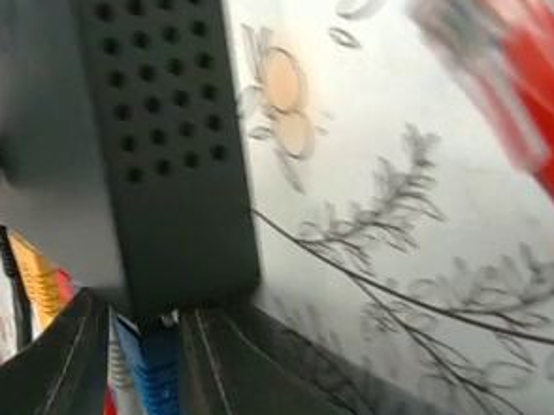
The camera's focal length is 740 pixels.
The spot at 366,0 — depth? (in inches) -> 3.6 in
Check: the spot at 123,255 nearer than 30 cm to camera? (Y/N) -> Y
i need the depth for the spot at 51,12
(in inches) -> 4.5 in
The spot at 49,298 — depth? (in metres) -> 0.202 m
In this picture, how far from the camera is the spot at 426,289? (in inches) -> 3.8 in
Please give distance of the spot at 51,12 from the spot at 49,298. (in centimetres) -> 10.8 cm
